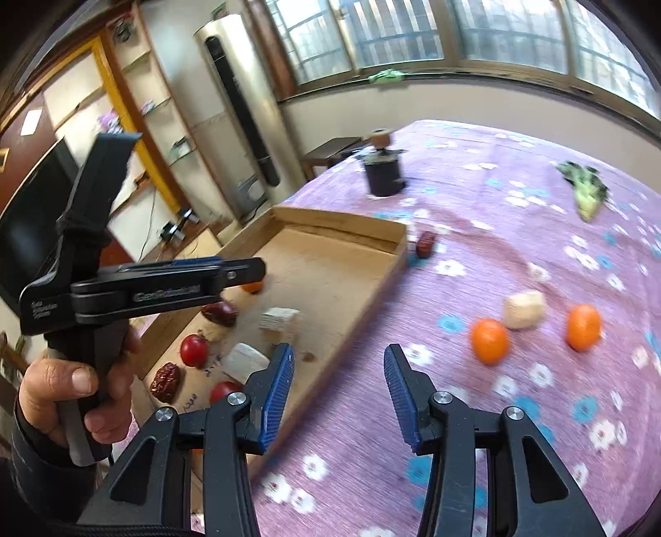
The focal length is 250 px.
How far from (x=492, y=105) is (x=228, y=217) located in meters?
2.048

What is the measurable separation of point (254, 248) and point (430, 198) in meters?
0.247

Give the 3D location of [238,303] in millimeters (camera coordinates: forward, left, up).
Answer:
(272, 112, -22)

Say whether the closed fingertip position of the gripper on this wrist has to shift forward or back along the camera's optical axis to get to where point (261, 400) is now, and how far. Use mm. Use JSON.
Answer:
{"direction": "back", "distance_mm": 52}

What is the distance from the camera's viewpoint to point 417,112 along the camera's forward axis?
1094mm

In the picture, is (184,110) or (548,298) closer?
(548,298)

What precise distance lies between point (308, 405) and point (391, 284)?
0.403ft

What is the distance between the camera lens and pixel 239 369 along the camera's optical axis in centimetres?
17.8

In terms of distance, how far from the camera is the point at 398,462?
134 millimetres

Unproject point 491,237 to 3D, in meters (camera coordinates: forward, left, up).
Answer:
(0.222, -0.157, 0.048)

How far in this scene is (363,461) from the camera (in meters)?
0.141

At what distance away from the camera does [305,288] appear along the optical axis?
261 millimetres

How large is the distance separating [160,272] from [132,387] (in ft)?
0.660

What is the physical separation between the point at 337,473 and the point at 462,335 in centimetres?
13.9

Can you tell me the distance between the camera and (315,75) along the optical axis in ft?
4.907

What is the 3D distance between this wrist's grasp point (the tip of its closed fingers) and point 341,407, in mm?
70

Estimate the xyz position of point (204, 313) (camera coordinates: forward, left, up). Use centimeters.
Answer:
(24.6, 14.3, -3.1)

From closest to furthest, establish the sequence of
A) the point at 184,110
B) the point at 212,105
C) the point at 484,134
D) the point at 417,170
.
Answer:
the point at 417,170 < the point at 484,134 < the point at 184,110 < the point at 212,105

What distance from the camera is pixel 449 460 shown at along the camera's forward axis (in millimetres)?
49

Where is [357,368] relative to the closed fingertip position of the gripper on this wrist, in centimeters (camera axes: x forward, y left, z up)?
(6.2, -1.4, -2.9)

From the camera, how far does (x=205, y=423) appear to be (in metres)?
0.062

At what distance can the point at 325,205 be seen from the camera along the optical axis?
0.365m

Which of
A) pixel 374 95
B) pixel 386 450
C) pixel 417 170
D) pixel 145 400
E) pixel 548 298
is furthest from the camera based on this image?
pixel 374 95

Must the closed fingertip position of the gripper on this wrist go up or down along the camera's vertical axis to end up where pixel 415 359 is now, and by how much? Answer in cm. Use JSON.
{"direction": "down", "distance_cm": 2.1}

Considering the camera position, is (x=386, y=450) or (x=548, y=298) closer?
(x=386, y=450)

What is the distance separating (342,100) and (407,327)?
5.467 ft
